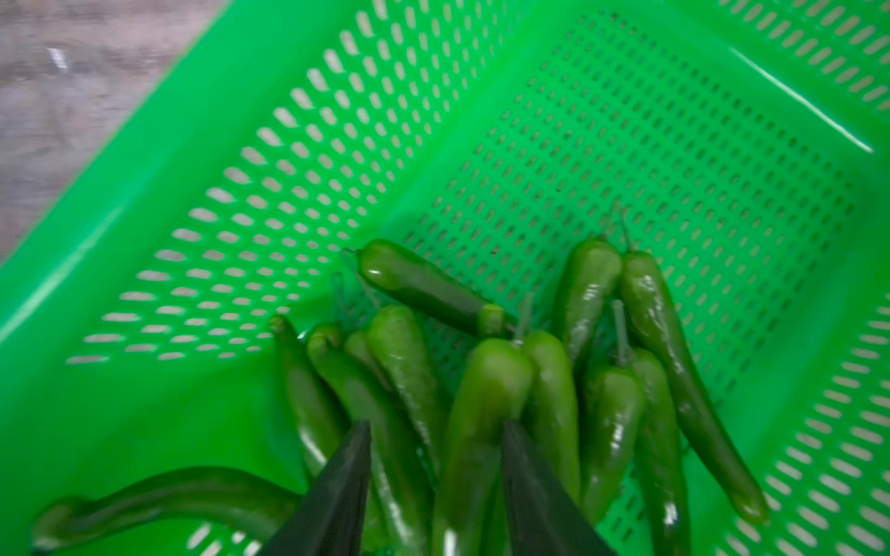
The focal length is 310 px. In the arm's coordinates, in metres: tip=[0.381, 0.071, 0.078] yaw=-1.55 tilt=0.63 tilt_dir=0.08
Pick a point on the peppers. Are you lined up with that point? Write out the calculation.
Peppers: at (399, 360)
Where the gripper would land if lowered vertically: (438, 426)
Gap right in the picture ≈ -0.015 m
Gap up in the picture ≈ 0.021 m
Picture right, in the arm's axes = (cos(yaw), sin(yaw)) = (cos(-1.55), sin(-1.55)) = (0.021, -1.000)
Picture up, in the arm's axes = (-sin(yaw), cos(yaw)) = (1.000, 0.021)
Move = gap right × picture right + gap up × picture up = -0.015 × (0.021, -1.000) + 0.021 × (1.000, 0.021) = (0.021, 0.015) m
Target = tip + move = (0.381, 0.071) + (0.021, 0.015) = (0.402, 0.086) m
Length of the move = √(0.021² + 0.015²) = 0.026 m
Lined up (within 0.02 m)? 0.026 ≥ 0.02, so no
